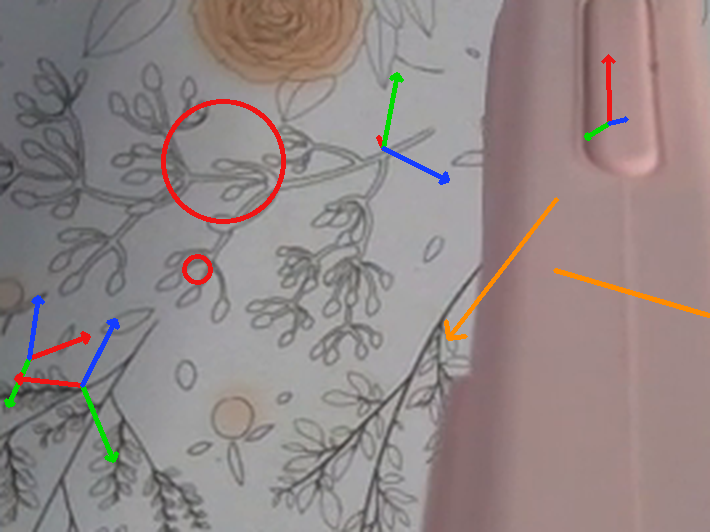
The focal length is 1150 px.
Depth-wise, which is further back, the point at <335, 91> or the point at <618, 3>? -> point at <335, 91>
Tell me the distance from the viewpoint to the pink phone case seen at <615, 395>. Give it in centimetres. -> 5.1
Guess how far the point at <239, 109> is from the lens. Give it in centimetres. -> 27.3
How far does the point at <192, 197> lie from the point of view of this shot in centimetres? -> 26.9
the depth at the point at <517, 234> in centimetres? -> 5.9
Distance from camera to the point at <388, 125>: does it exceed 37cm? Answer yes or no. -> No
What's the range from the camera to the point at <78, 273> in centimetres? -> 26.5
